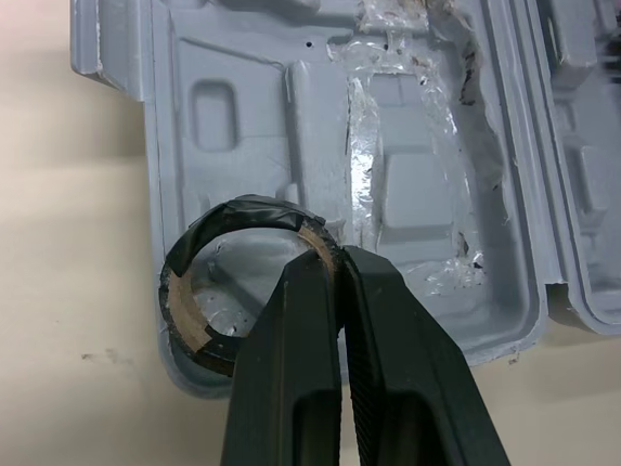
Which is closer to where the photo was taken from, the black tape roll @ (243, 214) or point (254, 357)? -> Point (254, 357).
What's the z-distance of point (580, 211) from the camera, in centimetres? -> Approximately 15.9 cm.
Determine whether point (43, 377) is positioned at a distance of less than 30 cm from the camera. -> Yes.
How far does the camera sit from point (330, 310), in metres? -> Approximately 0.072 m.
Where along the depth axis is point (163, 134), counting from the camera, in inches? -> Approximately 4.7 in.
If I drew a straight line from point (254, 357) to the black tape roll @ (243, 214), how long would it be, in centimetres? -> Approximately 4.0 cm.
